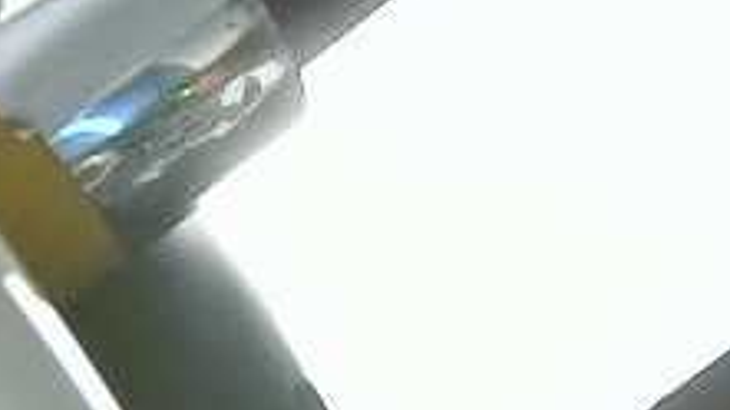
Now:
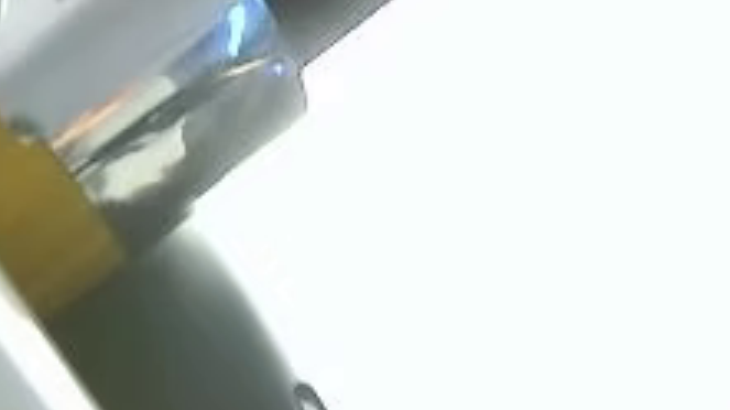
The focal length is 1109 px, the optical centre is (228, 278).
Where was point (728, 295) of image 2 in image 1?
[517, 364]
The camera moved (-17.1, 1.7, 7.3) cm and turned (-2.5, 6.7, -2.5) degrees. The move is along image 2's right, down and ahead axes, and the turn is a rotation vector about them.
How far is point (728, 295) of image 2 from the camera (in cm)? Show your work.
Match in image 1: (517, 364)
Lens distortion: too large to triangulate
Depth by eye ≈ 56.5 cm
